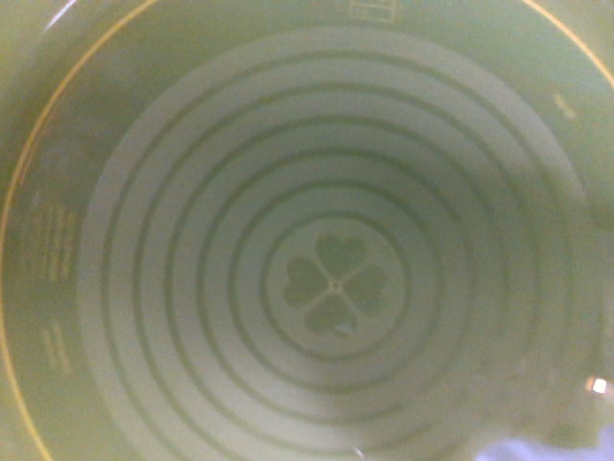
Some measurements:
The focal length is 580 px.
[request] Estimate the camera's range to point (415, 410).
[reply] 12.5 cm from the camera.
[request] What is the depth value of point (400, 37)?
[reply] Somewhere near 12.5 cm.
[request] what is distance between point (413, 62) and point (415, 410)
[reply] Around 7.4 cm.
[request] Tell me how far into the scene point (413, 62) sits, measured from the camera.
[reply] Close to 12.4 cm.
